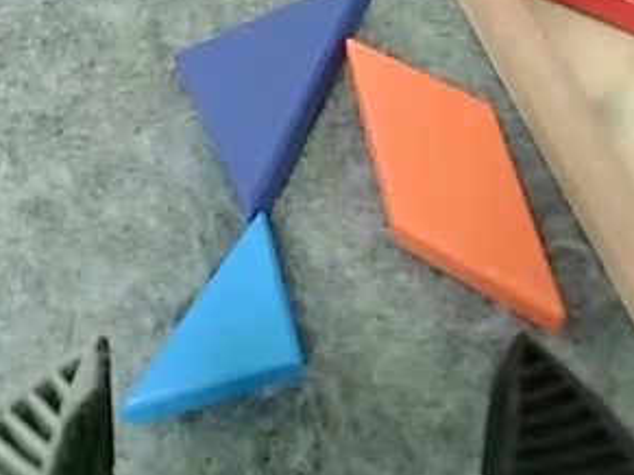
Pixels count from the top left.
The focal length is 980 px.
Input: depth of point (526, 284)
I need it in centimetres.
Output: 18.5 cm
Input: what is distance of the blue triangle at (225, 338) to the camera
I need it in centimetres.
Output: 18.0 cm
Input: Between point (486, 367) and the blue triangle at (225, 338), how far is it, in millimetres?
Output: 48 mm
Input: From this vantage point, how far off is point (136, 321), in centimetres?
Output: 19.3 cm
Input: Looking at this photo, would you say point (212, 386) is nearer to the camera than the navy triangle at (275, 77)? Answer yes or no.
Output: Yes
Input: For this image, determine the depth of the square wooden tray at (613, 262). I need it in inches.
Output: 7.5 in
